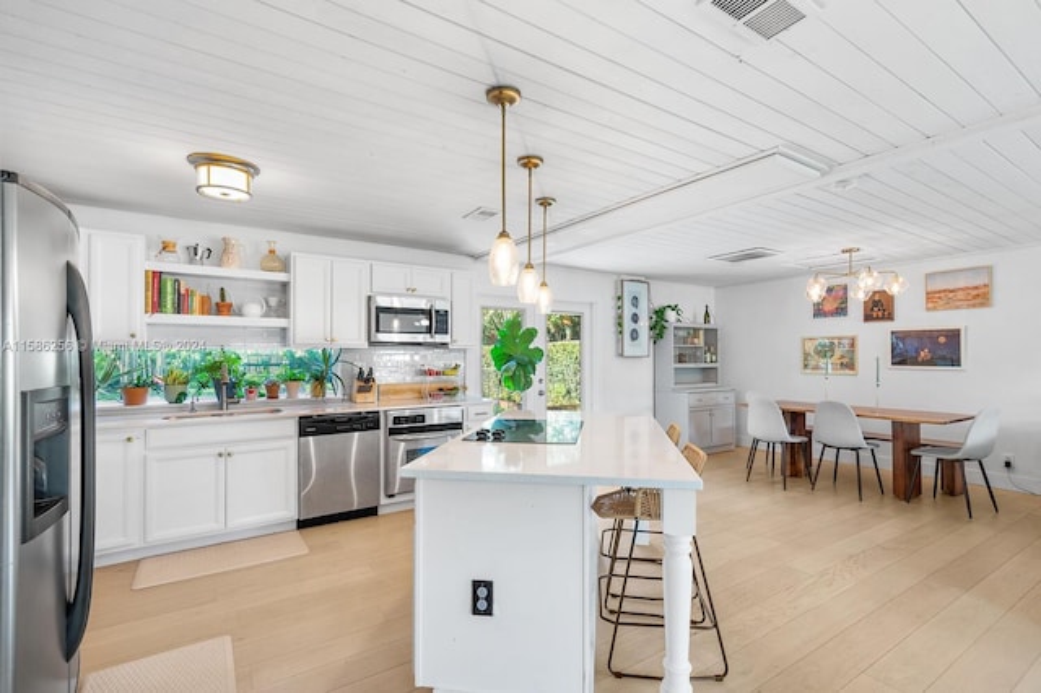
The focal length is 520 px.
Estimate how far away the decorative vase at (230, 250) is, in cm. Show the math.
Edges: (230, 237), (229, 268)
Real size ≈ 24.5 cm
Size in the image = √((230 − 229)² + (268 − 237)²) = 31 px
Distance = focal length × real size / size in the image = 520 × 24.5 / 31 = 411.0 cm
